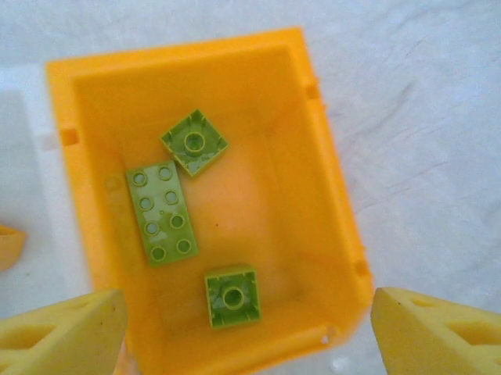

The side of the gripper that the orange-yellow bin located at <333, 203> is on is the right.
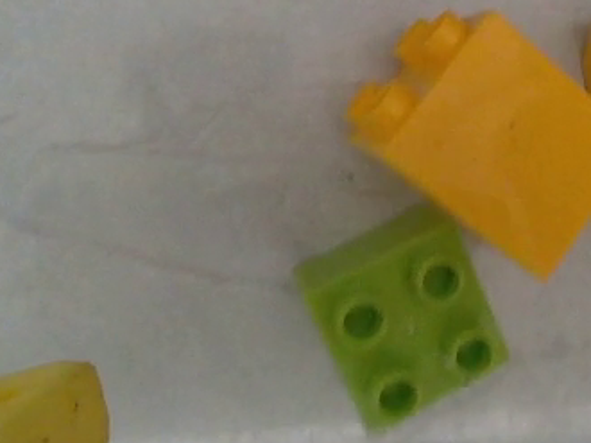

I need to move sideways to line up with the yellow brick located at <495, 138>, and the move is 1.7 centimetres to the right.
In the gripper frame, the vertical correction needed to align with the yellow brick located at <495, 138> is 1.8 centimetres up.
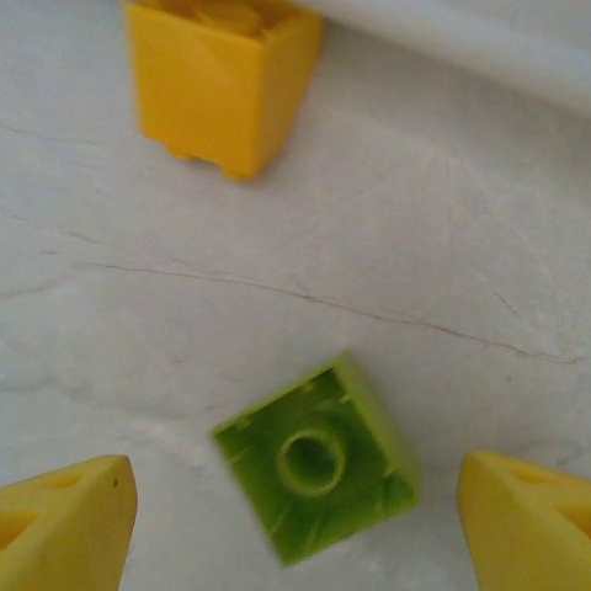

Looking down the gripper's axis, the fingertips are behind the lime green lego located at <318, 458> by 1.0 centimetres.
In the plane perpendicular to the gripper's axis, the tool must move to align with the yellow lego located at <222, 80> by 1.5 centimetres to the left and 6.9 centimetres up.
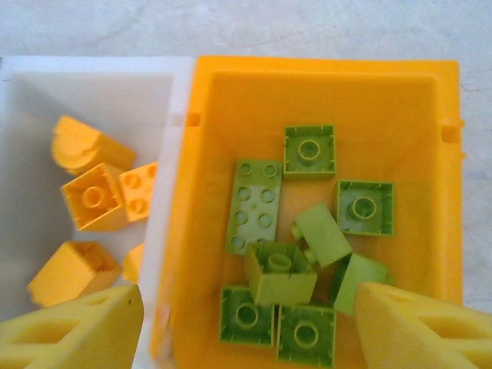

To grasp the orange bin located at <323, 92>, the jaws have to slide right.
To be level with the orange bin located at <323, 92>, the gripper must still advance 8.6 centimetres.
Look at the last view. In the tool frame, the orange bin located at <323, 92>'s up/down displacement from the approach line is 4.8 centimetres up.
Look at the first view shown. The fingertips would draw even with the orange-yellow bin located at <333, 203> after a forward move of 6.1 centimetres.
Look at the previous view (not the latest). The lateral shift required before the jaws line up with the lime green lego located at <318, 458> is 0.5 centimetres to the right.
